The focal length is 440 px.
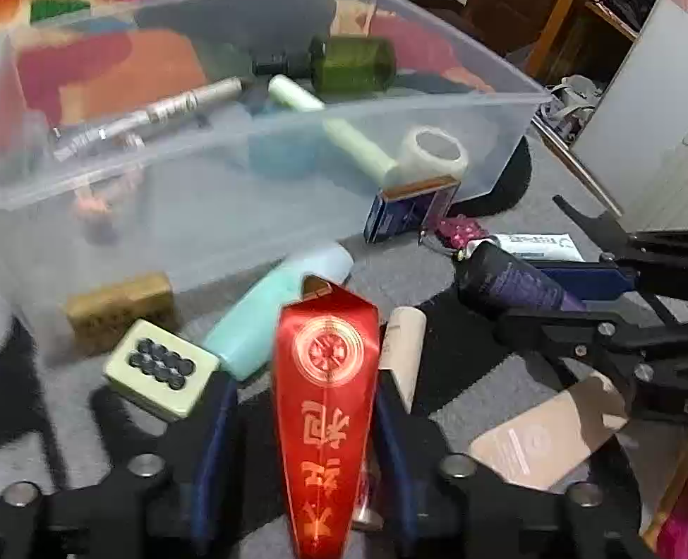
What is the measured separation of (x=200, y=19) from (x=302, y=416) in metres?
0.236

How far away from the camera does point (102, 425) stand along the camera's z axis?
0.127m

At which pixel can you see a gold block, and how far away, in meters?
[121, 305], 0.134 meters

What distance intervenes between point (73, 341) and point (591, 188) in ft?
4.900

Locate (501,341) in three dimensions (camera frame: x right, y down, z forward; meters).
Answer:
(0.069, 0.027, 0.179)

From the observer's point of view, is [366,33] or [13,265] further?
[366,33]

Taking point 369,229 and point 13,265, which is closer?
point 13,265

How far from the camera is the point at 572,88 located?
4.417 ft

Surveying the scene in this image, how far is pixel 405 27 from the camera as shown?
259 millimetres

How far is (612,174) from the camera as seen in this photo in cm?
121.4

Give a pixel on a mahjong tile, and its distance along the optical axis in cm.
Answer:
(161, 365), 12.9 cm

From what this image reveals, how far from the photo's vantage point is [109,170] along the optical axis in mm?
103

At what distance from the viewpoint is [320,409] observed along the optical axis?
95 mm

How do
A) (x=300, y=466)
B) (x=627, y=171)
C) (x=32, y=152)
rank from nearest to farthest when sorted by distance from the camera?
1. (x=300, y=466)
2. (x=32, y=152)
3. (x=627, y=171)

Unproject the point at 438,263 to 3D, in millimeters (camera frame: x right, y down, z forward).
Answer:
(45, -8, 205)

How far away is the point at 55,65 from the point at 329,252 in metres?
0.191

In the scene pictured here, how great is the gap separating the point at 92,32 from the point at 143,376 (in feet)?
0.639

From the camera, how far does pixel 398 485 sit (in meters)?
0.077

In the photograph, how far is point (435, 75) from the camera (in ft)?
0.839
